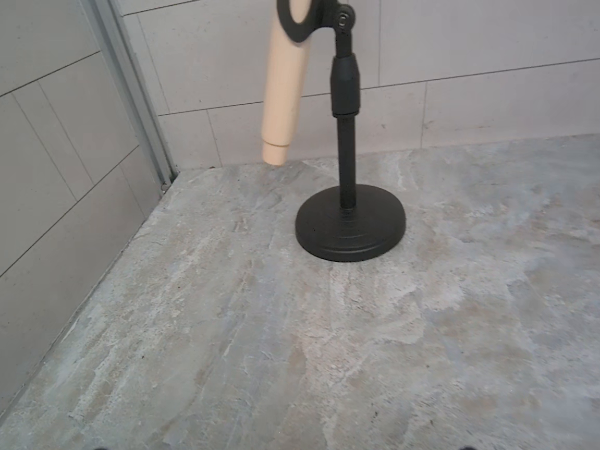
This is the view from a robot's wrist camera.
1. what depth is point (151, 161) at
57.0 cm
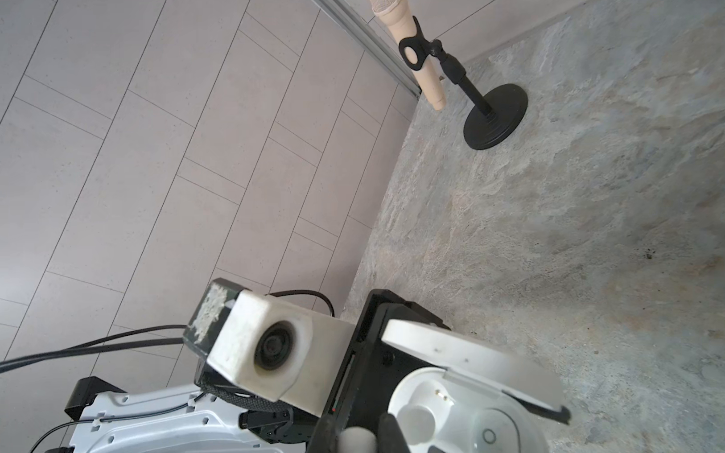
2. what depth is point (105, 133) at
54.7 cm
